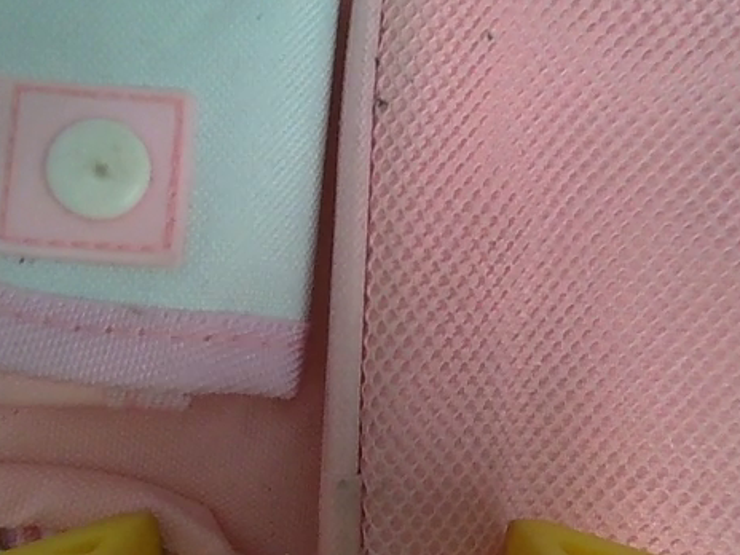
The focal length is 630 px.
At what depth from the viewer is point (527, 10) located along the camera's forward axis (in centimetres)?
10.3

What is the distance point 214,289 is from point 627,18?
77mm

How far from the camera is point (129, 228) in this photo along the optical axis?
8.5cm

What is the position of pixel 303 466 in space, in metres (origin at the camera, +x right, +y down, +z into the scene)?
(-0.011, 0.030, 0.098)

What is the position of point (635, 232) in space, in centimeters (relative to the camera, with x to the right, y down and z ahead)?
(4.2, -0.7, 10.3)

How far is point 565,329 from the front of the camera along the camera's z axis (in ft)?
0.329

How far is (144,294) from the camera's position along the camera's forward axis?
0.280 feet

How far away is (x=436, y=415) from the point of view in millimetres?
92

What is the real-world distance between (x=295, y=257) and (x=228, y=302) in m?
0.011

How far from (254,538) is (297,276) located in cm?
4.2

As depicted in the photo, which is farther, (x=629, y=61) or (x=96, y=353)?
(x=629, y=61)

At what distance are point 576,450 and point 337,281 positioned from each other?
0.046 m

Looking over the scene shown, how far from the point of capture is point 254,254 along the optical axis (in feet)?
0.291

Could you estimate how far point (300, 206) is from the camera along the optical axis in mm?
91

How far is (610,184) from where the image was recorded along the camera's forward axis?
0.104 m

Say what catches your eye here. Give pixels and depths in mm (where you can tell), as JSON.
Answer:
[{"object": "round snap", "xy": [99, 169], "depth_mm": 84}, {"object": "pink mesh panel", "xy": [594, 254]}]
